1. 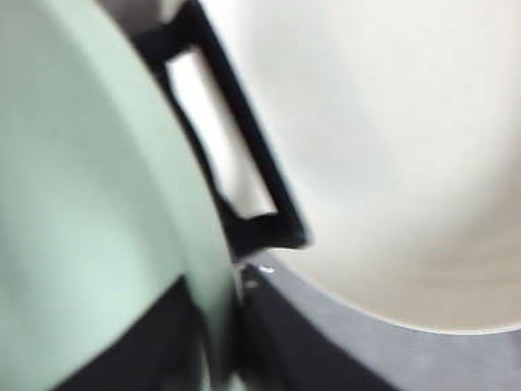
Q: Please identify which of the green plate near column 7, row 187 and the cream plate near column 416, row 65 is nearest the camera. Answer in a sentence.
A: Between the green plate near column 7, row 187 and the cream plate near column 416, row 65, the one that comes first in depth is the green plate.
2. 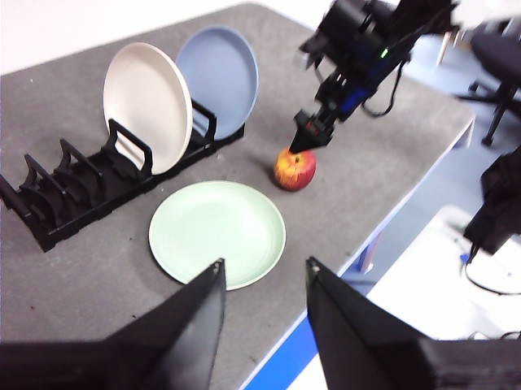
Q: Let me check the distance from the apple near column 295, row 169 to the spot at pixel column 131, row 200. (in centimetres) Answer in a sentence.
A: The spot at pixel column 131, row 200 lies at a distance from the apple near column 295, row 169 of about 27.2 cm.
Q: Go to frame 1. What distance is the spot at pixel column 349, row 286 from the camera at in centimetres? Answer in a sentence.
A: The camera depth at the spot at pixel column 349, row 286 is 27.0 cm.
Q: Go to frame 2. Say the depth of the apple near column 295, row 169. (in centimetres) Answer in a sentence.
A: The apple near column 295, row 169 lies at roughly 61.6 cm from the camera.
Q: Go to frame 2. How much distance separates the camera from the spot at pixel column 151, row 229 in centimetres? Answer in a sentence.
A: The estimated depth of the spot at pixel column 151, row 229 from the camera is 53.3 cm.
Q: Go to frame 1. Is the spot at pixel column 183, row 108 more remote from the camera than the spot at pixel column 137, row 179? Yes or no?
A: yes
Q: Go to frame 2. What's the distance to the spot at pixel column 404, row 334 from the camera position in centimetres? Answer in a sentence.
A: The camera is separated from the spot at pixel column 404, row 334 by 8.1 cm.
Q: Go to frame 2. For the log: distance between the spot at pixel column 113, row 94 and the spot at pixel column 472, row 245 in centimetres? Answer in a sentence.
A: The distance of the spot at pixel column 113, row 94 from the spot at pixel column 472, row 245 is about 65.7 cm.
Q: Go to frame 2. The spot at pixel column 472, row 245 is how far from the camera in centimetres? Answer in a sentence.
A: The depth of the spot at pixel column 472, row 245 is 62.5 cm.
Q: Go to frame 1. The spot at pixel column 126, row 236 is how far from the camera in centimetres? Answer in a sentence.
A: The spot at pixel column 126, row 236 lies at roughly 15.5 cm from the camera.
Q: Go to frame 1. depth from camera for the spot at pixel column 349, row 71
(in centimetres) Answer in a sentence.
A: The picture puts the spot at pixel column 349, row 71 at a depth of 25.4 cm.
